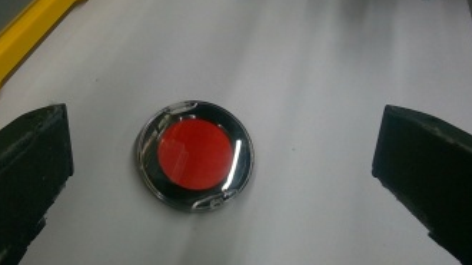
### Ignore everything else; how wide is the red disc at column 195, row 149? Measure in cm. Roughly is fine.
4 cm.

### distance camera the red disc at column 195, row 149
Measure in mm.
171 mm.

